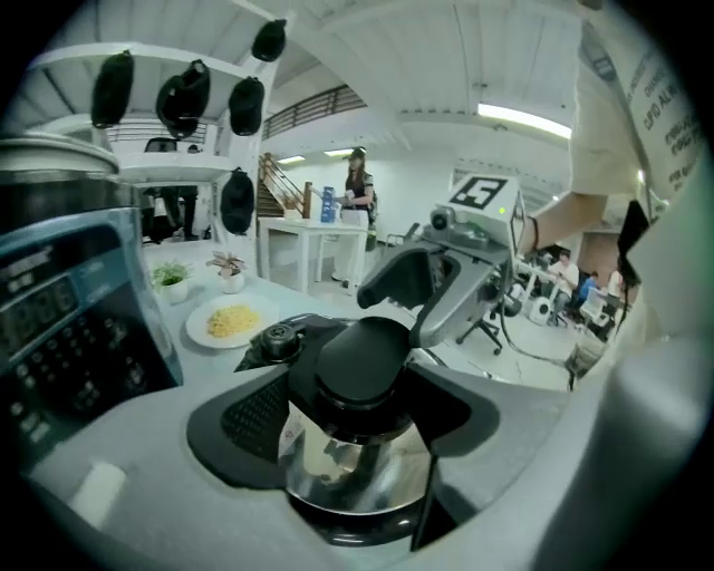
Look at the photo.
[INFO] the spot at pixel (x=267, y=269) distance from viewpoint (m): 1.43
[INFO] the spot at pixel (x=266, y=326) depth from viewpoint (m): 0.25
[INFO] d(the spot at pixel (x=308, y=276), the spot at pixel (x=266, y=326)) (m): 1.91
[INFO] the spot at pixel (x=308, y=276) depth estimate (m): 2.11
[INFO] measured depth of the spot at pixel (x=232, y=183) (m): 0.51
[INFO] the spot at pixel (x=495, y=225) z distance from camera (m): 0.12
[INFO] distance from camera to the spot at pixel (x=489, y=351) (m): 1.19
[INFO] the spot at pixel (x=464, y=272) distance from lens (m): 0.13
